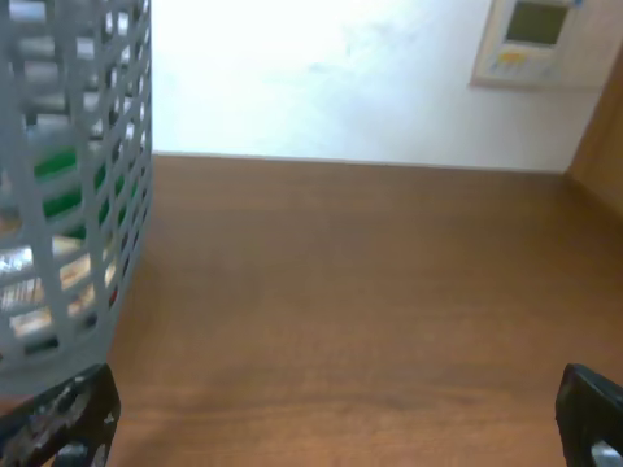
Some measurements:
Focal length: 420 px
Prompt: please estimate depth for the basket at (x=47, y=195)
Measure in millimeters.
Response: 204 millimeters

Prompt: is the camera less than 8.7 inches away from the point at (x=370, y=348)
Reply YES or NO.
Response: NO

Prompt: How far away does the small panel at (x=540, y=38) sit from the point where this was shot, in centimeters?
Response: 56.4 centimeters

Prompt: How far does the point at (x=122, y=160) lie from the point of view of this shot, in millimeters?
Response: 284 millimeters

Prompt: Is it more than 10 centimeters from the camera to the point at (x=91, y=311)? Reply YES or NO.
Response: YES

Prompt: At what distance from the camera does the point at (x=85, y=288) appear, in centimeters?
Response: 25.7 centimeters

